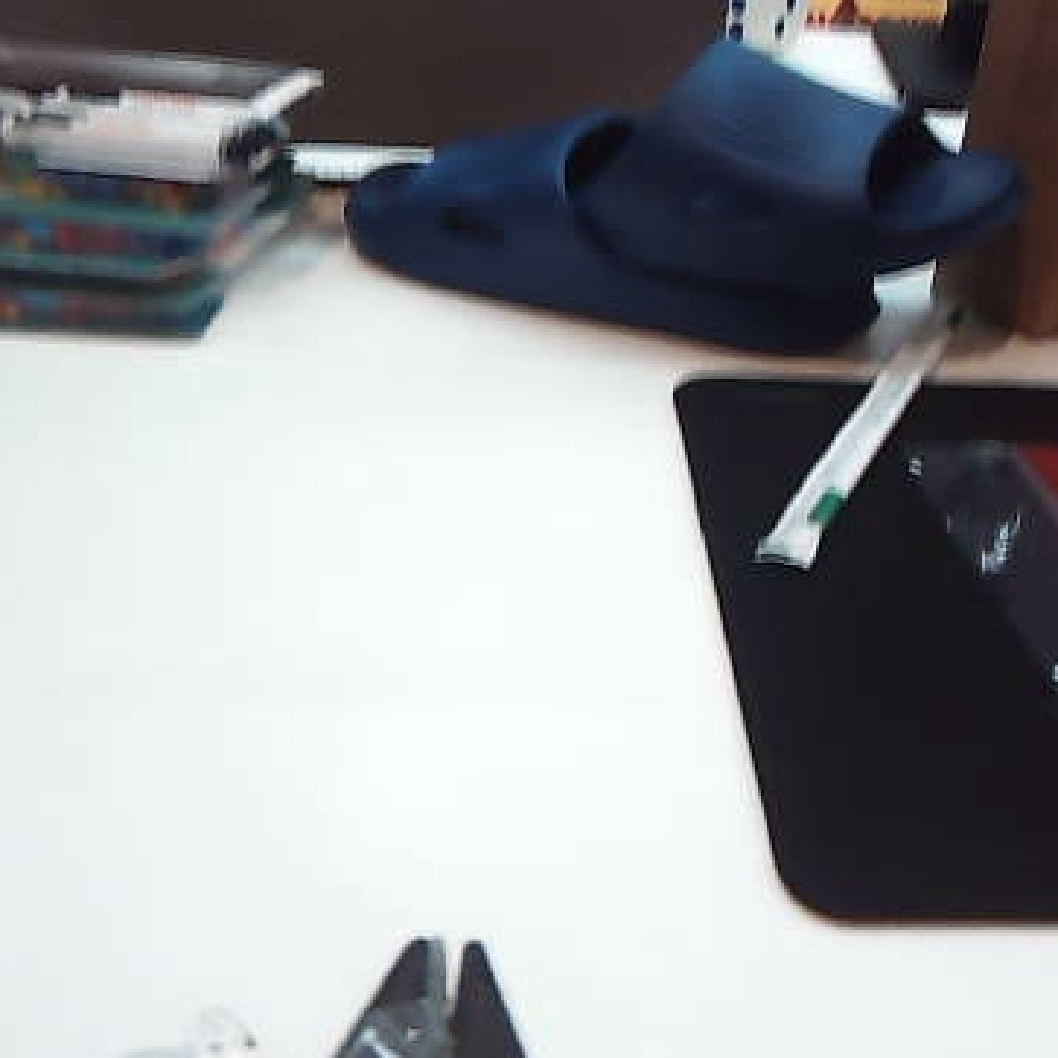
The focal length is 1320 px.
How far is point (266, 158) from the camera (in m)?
0.649
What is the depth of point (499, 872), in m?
0.310
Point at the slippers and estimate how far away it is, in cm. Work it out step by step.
Pixel: (680, 202)
Endpoints: (657, 330), (715, 42)
Span in the image = √((715 - 657)² + (330 - 42)²) = 294 px
True span ≈ 12.6 cm
Depth = focal length · true span / span in the image = 1320 · 12.6 / 294 = 56.6 cm
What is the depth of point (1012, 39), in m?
0.580
